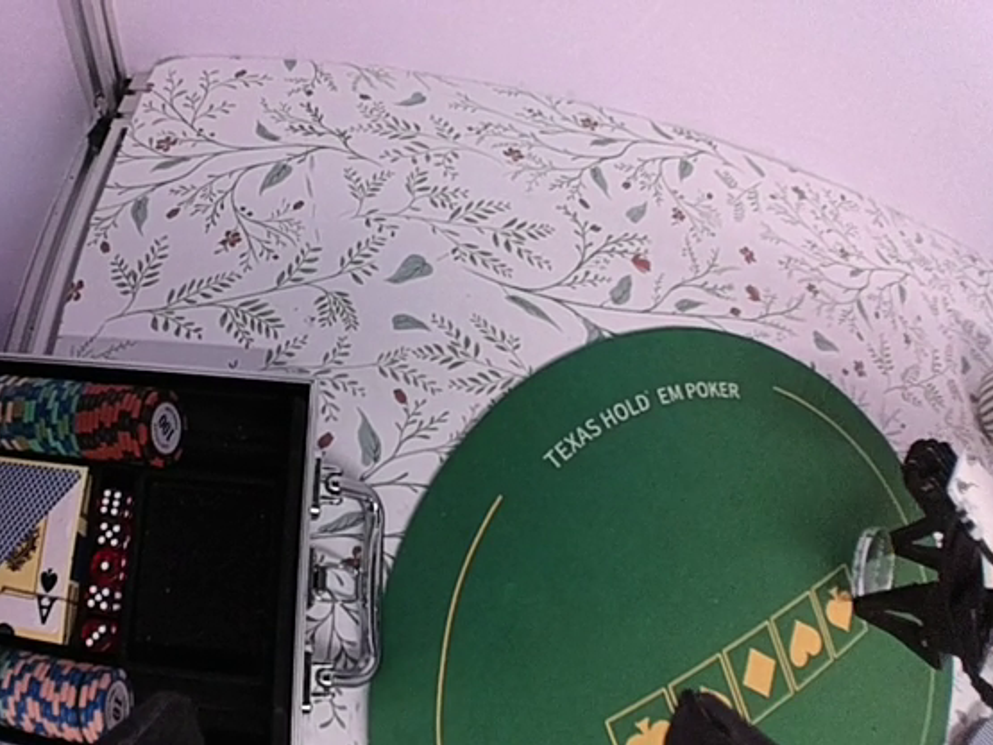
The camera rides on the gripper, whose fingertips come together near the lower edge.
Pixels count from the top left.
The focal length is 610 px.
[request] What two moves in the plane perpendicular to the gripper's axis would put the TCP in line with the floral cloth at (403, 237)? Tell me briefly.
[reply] Move 0.02 m to the left and 0.03 m up.
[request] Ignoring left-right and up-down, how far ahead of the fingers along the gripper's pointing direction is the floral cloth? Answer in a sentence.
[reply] The approach-axis offset between the TCP and the floral cloth is 0.34 m.
